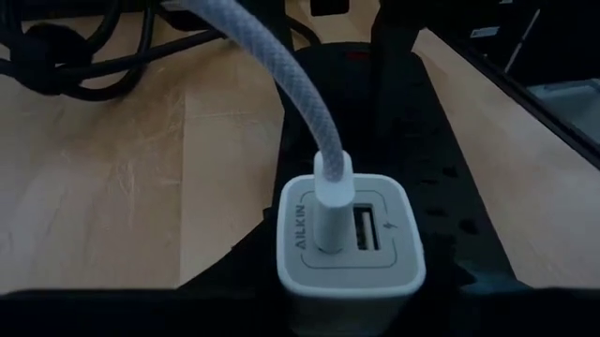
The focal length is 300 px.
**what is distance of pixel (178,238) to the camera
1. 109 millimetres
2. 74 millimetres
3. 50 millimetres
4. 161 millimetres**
4.

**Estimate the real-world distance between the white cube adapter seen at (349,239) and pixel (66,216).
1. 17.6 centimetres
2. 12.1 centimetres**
1.

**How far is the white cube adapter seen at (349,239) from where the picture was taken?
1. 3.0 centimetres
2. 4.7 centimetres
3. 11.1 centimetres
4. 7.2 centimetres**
4.

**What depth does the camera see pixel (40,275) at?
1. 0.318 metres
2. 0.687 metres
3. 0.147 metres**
3.

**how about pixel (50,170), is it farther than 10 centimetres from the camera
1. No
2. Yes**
2.

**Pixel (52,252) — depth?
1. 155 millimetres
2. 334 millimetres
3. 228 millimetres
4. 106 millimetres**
1.

